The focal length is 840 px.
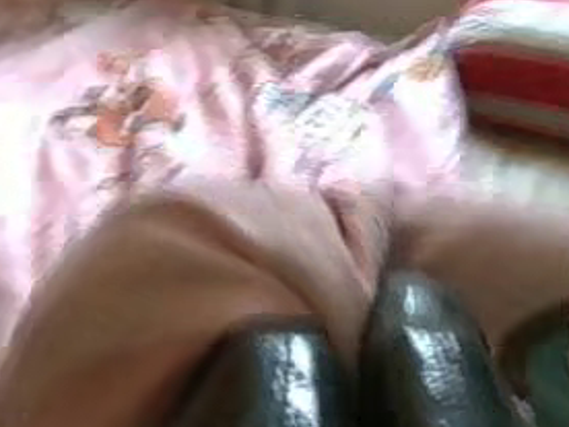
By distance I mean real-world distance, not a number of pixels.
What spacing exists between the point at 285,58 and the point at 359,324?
48.74 inches

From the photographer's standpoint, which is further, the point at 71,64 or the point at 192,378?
the point at 71,64

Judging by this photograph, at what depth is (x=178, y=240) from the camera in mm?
95

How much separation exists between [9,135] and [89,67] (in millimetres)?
262

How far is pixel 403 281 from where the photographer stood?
0.328 ft

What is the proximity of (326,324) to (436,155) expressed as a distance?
0.939 meters

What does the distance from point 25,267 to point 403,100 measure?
24.30 inches

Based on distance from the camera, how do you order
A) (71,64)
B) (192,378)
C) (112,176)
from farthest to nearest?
(71,64) > (112,176) > (192,378)

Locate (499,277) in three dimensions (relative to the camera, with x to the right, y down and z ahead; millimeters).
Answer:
(30, 9, 114)

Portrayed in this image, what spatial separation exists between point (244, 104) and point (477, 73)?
349 mm

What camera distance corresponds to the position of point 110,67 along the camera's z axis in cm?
119.4

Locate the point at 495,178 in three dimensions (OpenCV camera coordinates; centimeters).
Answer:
(27.4, -4.4, 108.1)

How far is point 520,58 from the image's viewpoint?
1.175 metres

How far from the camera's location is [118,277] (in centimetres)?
9.3

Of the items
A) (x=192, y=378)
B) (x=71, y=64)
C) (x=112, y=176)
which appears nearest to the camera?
(x=192, y=378)

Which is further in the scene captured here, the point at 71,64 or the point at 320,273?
the point at 71,64

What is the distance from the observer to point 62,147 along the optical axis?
0.950 m

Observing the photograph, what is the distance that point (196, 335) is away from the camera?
8.4 cm

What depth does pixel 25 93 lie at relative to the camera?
3.456 feet

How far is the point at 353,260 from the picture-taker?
0.101m

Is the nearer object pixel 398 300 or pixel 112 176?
pixel 398 300

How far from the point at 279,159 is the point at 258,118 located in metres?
0.125

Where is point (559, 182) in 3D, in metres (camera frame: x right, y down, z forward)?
(0.363, -0.039, 1.094)
